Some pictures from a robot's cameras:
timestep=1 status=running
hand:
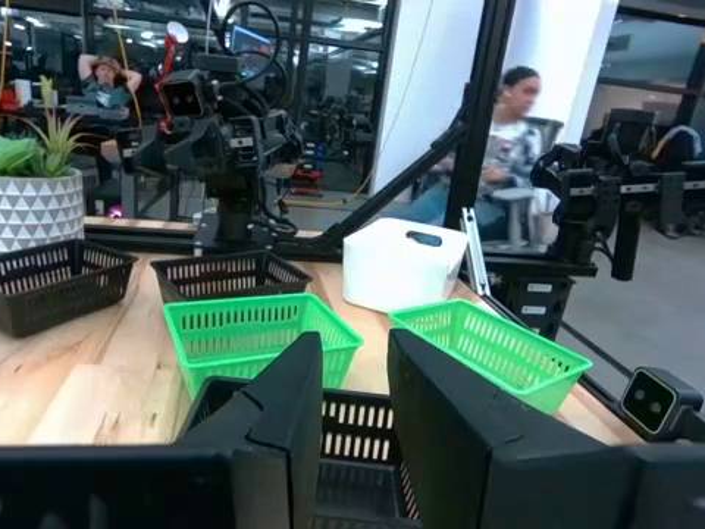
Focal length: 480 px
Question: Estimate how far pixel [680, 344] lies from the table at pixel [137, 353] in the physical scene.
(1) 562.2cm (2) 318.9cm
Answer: (2)

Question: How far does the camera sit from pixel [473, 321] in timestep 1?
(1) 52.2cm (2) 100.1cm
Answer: (1)

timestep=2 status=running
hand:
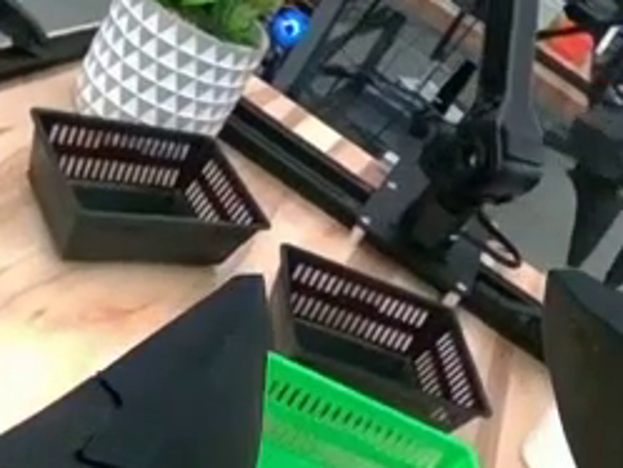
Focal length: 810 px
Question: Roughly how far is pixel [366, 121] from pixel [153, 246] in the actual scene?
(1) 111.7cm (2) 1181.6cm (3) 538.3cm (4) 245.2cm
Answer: (4)

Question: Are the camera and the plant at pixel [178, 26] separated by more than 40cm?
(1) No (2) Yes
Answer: (2)

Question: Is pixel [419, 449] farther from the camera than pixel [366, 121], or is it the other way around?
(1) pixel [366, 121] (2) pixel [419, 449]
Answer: (1)

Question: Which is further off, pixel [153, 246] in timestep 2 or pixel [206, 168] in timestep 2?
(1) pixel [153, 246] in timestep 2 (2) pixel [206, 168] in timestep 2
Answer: (2)

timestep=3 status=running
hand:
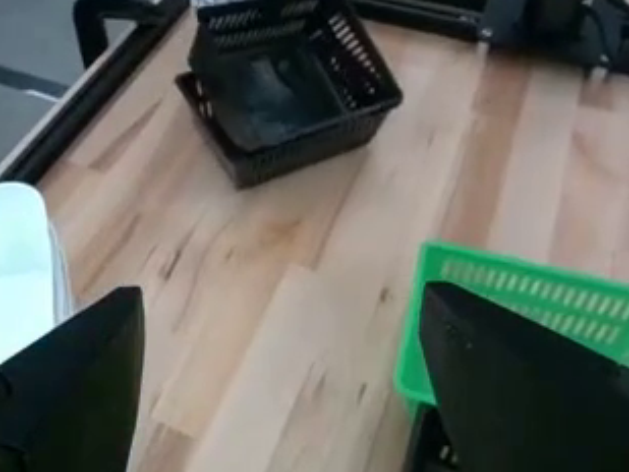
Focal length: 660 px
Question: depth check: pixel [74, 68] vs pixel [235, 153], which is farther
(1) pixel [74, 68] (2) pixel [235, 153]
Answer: (1)

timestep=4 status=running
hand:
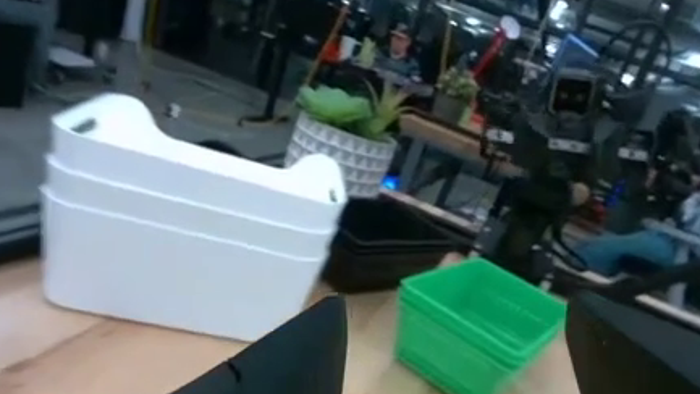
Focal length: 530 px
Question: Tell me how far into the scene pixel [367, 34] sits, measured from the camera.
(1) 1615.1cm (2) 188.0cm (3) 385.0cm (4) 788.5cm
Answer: (3)

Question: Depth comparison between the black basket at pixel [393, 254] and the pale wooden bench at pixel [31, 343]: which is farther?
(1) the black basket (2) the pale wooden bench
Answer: (1)

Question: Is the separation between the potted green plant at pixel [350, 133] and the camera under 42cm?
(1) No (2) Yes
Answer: (1)

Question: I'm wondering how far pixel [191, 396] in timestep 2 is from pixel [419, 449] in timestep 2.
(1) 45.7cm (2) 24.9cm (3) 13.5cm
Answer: (1)

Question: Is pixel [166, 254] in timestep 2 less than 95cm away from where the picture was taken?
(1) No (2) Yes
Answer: (2)

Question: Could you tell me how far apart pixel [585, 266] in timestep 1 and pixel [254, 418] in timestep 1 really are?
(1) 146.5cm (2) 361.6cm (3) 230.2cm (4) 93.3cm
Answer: (4)

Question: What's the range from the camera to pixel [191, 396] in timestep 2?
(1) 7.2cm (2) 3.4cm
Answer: (1)

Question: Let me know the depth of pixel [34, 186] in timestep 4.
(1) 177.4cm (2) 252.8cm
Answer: (2)

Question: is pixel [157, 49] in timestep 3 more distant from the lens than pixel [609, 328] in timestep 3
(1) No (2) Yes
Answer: (2)

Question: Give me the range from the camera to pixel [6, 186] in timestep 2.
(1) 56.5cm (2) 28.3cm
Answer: (1)

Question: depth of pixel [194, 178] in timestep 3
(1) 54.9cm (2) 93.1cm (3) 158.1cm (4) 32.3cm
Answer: (1)

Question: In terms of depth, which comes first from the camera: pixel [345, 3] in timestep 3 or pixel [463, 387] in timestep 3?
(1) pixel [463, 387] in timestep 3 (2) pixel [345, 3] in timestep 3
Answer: (1)

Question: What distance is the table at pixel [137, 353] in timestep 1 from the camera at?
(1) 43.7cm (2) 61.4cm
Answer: (1)

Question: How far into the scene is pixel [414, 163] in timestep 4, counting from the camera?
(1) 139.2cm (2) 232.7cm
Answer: (2)

